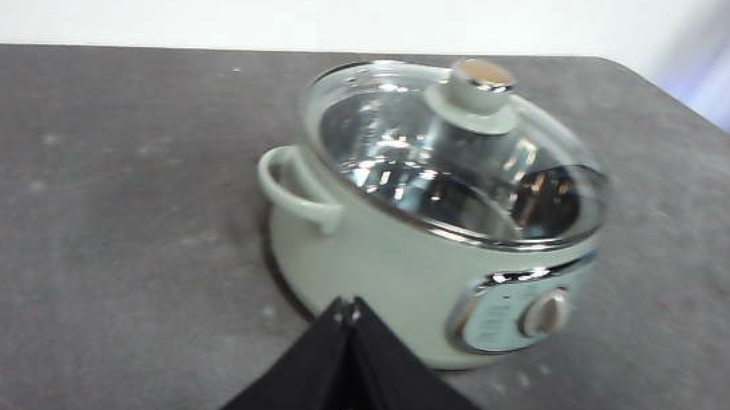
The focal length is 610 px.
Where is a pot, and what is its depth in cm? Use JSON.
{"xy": [478, 264], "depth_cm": 36.4}
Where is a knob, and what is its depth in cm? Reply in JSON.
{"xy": [547, 315], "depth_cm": 39.2}
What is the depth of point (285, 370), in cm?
9.7
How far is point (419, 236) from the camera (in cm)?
36.1
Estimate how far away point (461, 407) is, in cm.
8.5
